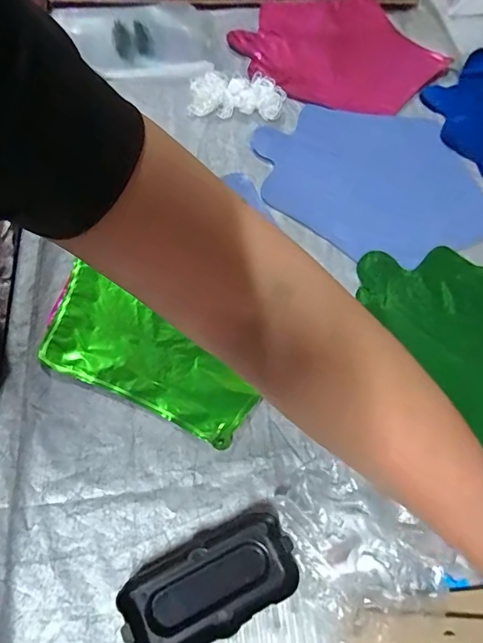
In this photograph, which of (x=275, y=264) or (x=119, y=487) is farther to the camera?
(x=119, y=487)

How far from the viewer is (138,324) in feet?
1.26

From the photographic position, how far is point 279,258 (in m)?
0.23

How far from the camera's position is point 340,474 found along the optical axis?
34.4cm

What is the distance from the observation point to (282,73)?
1.816 feet

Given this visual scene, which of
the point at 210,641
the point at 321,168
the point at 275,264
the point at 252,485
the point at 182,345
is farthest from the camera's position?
the point at 321,168

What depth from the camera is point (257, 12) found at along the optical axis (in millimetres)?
591

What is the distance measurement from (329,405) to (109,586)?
191 millimetres

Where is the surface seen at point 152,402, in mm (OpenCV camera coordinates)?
(-70, 64, 351)

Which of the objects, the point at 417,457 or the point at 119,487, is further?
the point at 119,487

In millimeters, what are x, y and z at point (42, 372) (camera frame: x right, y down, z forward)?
(-159, 41, 350)

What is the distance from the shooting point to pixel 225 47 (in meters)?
0.56

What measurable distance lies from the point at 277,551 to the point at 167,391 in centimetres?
13.9

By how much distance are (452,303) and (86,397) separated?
0.33 m

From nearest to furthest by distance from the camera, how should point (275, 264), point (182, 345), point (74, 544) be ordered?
1. point (275, 264)
2. point (74, 544)
3. point (182, 345)

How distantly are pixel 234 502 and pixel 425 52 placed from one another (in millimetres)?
593

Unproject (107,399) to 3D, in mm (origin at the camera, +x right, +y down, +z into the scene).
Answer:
(-107, 62, 350)

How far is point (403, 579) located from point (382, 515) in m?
0.04

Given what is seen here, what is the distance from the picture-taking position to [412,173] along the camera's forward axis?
1.671ft

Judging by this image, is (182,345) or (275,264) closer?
(275,264)

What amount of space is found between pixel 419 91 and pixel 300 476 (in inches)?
18.97

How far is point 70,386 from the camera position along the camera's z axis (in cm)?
35.1

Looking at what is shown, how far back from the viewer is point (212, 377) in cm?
36.9
